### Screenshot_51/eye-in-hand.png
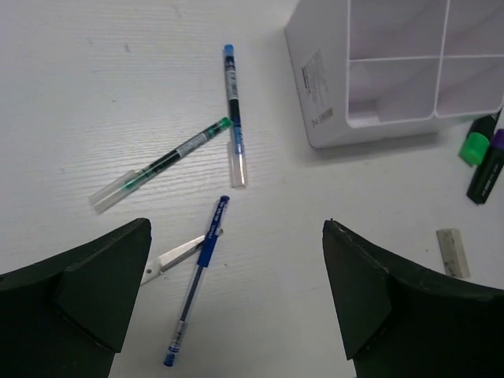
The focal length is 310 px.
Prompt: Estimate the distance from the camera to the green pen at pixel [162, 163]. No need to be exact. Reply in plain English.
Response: The depth is 0.27m.

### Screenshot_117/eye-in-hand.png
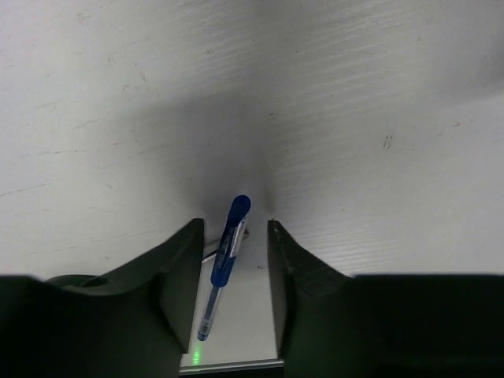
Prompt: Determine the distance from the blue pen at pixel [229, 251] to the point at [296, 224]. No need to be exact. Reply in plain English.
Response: Around 0.04m, point to point.

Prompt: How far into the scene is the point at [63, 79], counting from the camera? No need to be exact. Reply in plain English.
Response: Maybe 0.11m.

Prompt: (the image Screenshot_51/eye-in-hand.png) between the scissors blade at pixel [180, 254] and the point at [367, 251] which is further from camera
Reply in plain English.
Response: Looks like the scissors blade at pixel [180, 254].

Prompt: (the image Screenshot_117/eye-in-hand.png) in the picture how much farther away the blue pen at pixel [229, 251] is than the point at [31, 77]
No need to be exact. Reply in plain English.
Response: Close to 0.05m.

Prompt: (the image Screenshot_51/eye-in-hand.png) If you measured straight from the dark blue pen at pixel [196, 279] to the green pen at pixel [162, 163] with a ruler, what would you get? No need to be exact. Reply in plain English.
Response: roughly 0.11m

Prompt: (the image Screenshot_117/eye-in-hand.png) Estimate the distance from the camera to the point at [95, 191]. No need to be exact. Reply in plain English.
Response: Somewhere near 0.15m.

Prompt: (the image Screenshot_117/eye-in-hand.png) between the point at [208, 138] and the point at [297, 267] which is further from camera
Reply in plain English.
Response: I think the point at [208, 138].

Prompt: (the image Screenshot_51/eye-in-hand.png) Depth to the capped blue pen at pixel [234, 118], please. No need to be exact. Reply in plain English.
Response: 0.30m, roughly.

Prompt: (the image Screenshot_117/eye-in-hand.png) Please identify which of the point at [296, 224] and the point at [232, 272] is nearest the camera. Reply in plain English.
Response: That's the point at [296, 224].

